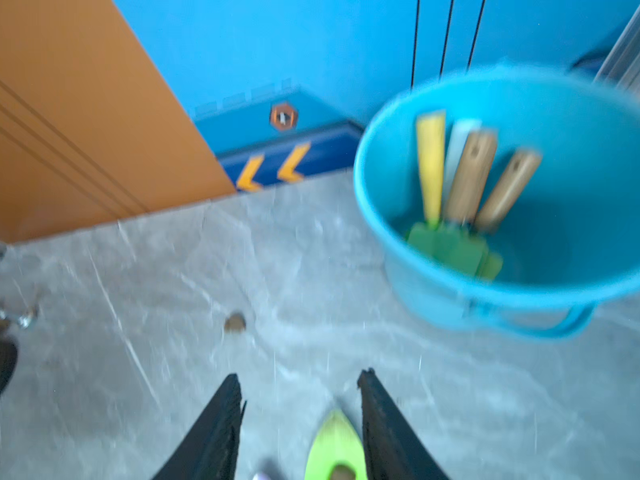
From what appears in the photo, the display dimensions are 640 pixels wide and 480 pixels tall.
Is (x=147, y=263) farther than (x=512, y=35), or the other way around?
(x=147, y=263)

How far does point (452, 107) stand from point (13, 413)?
70.7 centimetres

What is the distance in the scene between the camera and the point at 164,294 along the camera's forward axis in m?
0.42

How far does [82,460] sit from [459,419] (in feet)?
1.51

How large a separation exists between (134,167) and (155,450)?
1.308 feet

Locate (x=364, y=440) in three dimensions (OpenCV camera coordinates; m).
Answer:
(0.015, 0.064, 0.094)

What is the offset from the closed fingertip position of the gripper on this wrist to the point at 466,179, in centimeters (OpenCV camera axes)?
(14.1, -10.2, 16.3)

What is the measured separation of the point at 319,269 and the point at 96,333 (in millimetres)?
378

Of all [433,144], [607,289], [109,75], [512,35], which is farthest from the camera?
[512,35]

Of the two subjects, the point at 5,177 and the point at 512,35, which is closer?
the point at 512,35

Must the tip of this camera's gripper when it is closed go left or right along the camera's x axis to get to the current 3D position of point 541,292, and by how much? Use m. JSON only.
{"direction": "right", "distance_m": 0.130}

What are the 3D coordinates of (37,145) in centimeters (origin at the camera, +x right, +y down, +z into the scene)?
(-44.5, -13.9, 38.8)

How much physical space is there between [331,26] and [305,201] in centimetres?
22.8

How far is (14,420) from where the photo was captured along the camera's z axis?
37.2 centimetres

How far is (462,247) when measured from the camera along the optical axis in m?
0.28

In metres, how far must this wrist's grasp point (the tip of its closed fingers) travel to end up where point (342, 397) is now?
0.25

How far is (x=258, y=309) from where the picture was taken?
0.38 metres

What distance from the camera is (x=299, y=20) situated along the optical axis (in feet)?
1.00

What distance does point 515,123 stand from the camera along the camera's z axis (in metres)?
0.27

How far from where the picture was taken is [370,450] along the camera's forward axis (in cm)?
8.8

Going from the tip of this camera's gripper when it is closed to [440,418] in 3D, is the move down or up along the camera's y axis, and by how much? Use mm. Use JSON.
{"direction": "down", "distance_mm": 122}

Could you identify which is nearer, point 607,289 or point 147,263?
point 607,289

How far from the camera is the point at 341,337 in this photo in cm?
34.4

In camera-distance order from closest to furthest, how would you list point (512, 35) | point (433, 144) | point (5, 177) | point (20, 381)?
point (433, 144) → point (512, 35) → point (20, 381) → point (5, 177)

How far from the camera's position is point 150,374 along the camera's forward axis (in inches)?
14.43

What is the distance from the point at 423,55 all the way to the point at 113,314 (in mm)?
590

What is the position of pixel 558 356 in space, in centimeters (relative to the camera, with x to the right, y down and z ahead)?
(24.3, 11.1, 29.7)
